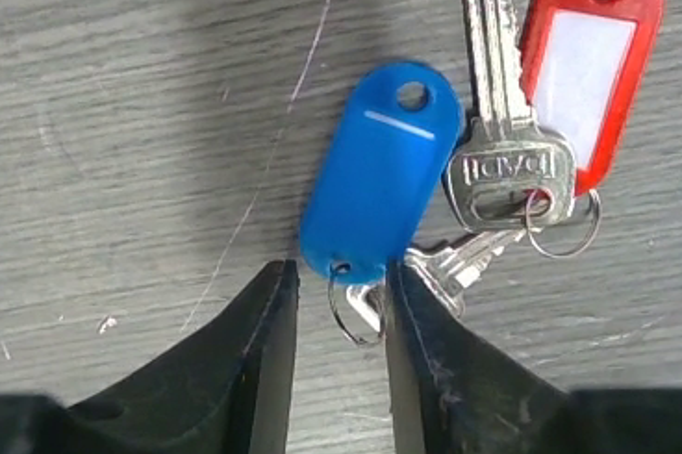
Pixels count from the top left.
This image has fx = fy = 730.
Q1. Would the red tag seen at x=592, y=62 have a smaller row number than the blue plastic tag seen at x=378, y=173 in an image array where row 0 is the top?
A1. yes

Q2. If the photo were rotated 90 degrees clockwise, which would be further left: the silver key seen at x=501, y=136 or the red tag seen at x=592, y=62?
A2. the silver key

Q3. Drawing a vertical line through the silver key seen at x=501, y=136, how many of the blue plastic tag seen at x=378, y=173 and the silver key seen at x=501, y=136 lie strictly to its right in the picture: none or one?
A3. none

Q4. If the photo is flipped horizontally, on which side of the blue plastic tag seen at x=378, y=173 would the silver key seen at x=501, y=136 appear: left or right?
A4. left

